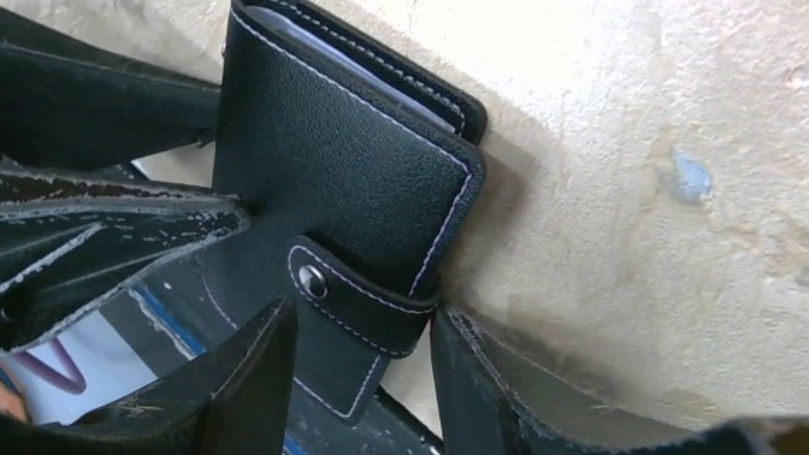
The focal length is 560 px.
Question: Starting at the card holder at (347, 152) in the picture, would you move down or up to reach the silver snap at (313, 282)?
Answer: down

Question: Spatially speaking, is the silver snap on the right-hand side of the gripper? Return a boolean.
Answer: False

